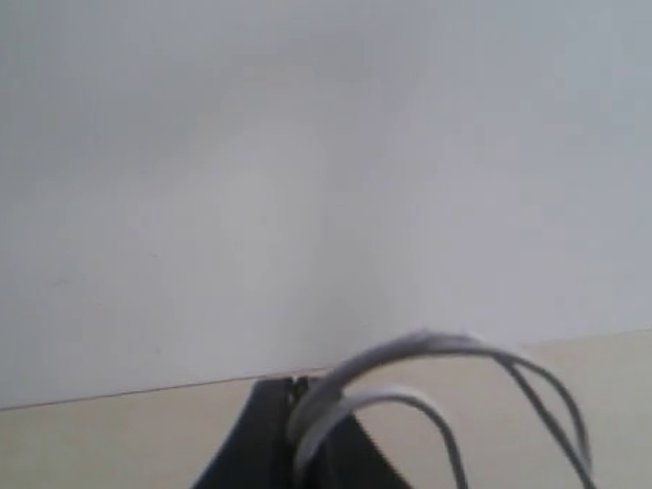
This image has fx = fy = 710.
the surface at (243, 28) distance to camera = 0.478 metres.
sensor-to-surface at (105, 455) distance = 0.567 metres.
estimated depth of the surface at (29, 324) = 0.542 metres.
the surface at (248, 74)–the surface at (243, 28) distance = 0.033 metres.
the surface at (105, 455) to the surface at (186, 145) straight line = 0.260 metres.
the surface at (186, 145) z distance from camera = 0.511 metres.
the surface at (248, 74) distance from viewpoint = 0.498 metres.
